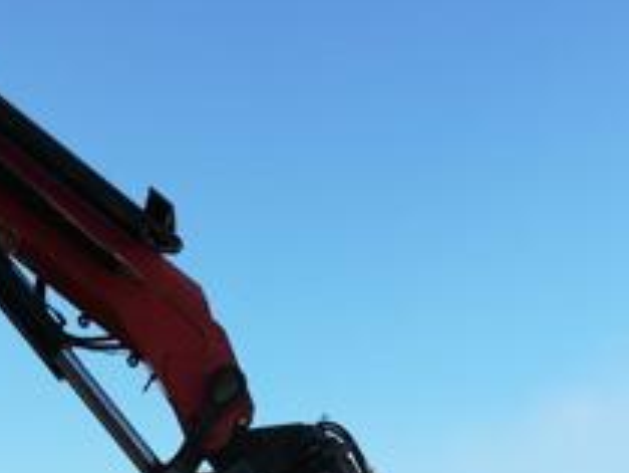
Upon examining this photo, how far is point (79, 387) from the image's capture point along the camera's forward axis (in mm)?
4708

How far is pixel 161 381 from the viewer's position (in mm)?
4623

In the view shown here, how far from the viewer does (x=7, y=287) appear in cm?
460

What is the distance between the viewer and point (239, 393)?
15.2 ft

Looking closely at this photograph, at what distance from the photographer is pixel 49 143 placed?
14.8 ft

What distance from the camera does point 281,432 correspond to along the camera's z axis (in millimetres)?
4559

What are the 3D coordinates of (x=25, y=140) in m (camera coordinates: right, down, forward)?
(-0.80, -0.27, 4.51)

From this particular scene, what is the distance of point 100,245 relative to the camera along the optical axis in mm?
4591

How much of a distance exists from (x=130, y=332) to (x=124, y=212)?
0.35 metres

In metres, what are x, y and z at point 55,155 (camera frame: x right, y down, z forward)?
(-0.72, -0.22, 4.51)

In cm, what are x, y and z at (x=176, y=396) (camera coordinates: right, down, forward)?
(-40, 45, 462)

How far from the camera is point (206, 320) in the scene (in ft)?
15.4

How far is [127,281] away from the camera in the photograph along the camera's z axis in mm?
4650
